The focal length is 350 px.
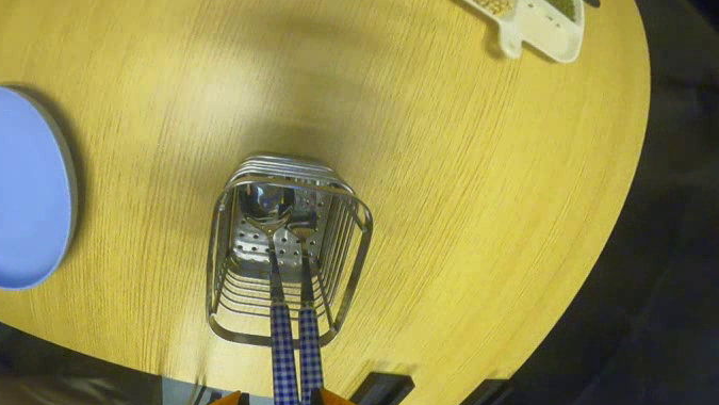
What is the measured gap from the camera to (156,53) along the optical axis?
20.4cm

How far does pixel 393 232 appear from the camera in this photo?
285 millimetres

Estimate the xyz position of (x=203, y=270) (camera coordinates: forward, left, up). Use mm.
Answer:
(261, 127, -62)

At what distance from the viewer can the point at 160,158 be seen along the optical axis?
22.8 centimetres

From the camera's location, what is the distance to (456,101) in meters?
0.267

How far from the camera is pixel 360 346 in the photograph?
0.317 metres

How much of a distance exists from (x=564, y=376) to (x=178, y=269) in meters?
0.475

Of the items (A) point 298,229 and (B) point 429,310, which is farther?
(B) point 429,310

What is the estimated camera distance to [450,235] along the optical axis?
0.978 feet

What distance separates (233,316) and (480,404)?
36.9 centimetres

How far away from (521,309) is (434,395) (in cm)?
16.8

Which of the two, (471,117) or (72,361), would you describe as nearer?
(471,117)

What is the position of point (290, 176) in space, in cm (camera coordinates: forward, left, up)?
(18.9, 3.7, 1.7)

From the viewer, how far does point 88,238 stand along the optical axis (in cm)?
22.7

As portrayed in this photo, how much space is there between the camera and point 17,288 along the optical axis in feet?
0.625

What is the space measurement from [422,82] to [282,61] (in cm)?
10.5
